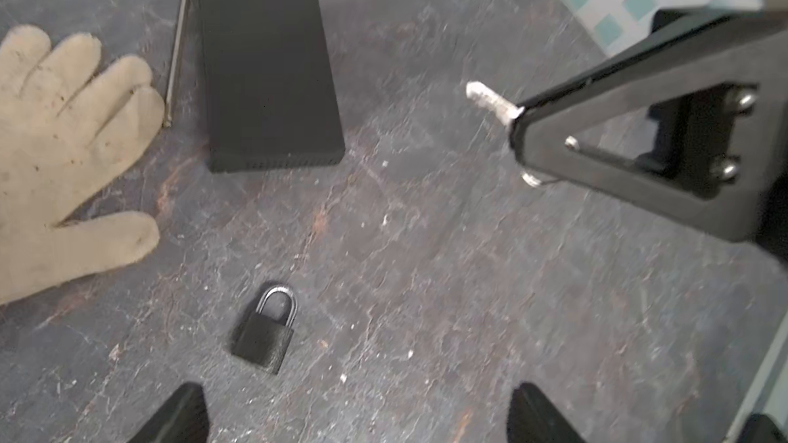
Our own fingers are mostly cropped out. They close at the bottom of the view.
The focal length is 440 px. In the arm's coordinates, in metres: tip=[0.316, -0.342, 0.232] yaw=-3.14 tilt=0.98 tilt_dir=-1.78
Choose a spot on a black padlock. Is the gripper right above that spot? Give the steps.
Black padlock: pixel (265, 328)
Where the gripper would land: (243, 411)
Offset right in the picture ~ 0.007 m
Offset up in the picture ~ 0.045 m
Picture right, in the arm's axes = (cos(yaw), sin(yaw)) = (cos(-3.14), sin(-3.14)) = (-1.000, -0.002)
Picture up, in the arm's axes = (-sin(yaw), cos(yaw)) = (0.002, -1.000)
Move = offset right * picture right + offset up * picture up = 0.007 * (-1.000, -0.002) + 0.045 * (0.002, -1.000) = (-0.007, -0.045) m
New position = tip + move = (0.316, -0.342) + (-0.007, -0.045) = (0.309, -0.387) m
Distance to move = sqrt((-0.007)**2 + (-0.045)**2) = 0.046 m
Lined up (within 0.02 m)? 0.046 >= 0.02, so no
